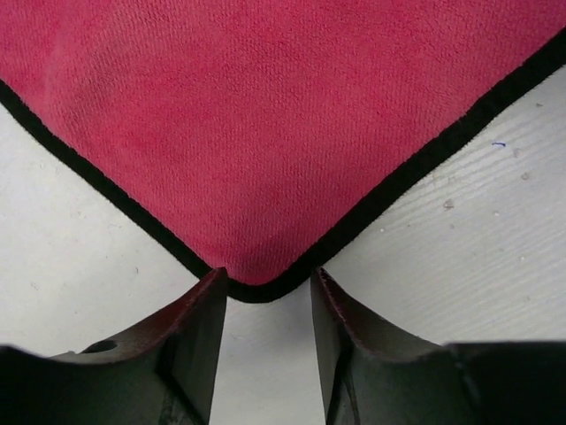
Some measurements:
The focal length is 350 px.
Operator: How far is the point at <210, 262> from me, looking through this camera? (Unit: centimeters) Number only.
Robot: 16.7
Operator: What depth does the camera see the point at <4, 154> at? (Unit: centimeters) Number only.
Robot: 16.6
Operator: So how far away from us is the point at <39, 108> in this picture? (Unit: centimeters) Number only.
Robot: 15.8
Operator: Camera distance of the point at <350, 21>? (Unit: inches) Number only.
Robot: 5.2
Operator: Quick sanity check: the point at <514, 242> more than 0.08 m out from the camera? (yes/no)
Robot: yes
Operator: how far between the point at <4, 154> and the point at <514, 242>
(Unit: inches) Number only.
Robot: 9.5
